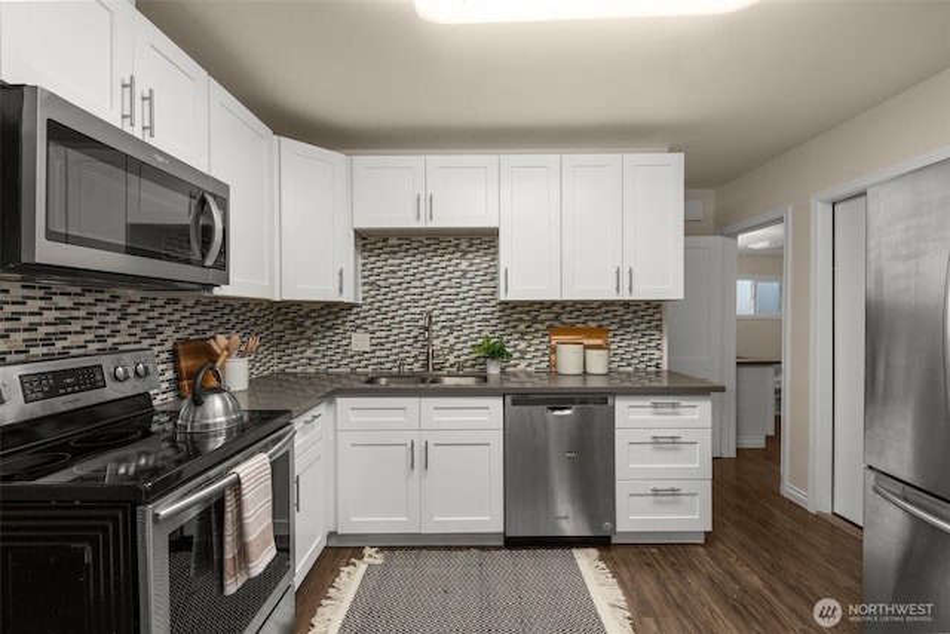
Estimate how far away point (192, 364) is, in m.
2.250
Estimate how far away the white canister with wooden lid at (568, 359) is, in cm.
307.0
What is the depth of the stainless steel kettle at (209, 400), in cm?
153.7
